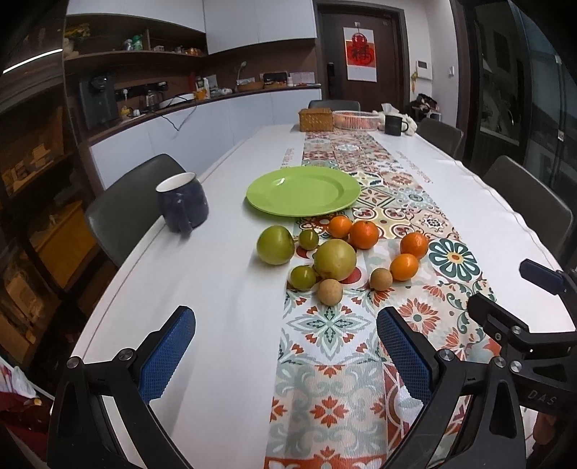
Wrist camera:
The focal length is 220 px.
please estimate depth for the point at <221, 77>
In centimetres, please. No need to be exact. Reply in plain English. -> The point at <221, 77> sits 179 cm from the camera.
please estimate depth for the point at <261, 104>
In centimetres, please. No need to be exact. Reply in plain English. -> The point at <261, 104> appears at a camera distance of 176 cm.
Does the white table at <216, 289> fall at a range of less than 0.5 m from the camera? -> Yes
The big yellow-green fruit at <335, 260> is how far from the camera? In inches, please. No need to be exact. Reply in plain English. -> The big yellow-green fruit at <335, 260> lies at roughly 9 in from the camera.
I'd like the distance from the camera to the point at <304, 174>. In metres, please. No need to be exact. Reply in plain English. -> The estimated depth of the point at <304, 174> from the camera is 0.48 m.
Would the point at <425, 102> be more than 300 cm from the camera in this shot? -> No
